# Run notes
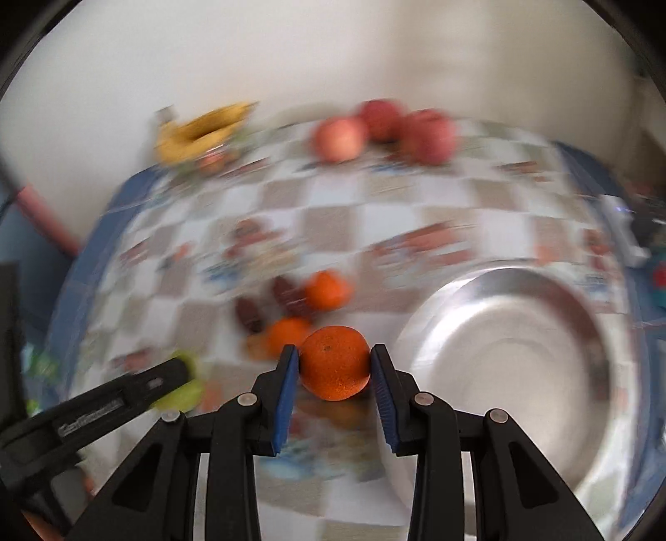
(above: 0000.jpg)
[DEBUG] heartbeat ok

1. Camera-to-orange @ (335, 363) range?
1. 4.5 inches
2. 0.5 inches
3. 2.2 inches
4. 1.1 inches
1. 4.5 inches
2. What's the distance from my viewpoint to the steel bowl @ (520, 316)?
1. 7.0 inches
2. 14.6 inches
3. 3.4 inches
1. 7.0 inches
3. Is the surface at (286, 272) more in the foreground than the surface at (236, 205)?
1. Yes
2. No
1. Yes
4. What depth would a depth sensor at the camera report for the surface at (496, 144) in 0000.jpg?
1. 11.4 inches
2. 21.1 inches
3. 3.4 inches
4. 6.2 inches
1. 11.4 inches
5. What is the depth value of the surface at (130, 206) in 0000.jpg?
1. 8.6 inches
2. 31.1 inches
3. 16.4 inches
3. 16.4 inches
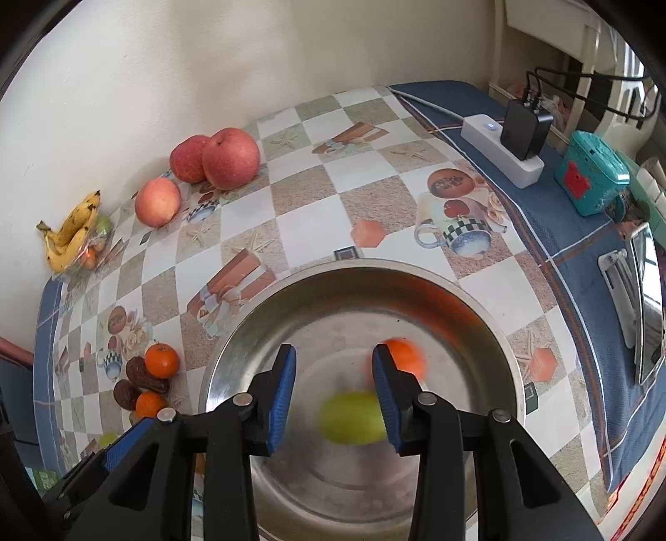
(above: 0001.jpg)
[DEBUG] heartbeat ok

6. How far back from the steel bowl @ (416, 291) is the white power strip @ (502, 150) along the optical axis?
1.3 inches
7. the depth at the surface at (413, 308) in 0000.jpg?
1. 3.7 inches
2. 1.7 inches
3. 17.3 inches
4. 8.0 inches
4. 8.0 inches
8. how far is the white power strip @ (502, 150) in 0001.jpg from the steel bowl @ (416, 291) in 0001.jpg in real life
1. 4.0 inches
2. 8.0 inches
2. 8.0 inches
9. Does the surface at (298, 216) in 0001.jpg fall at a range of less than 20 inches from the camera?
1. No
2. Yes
2. Yes
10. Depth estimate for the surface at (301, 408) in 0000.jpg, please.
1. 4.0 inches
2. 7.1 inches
2. 7.1 inches
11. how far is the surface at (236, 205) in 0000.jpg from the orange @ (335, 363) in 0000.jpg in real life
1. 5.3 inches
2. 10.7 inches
2. 10.7 inches
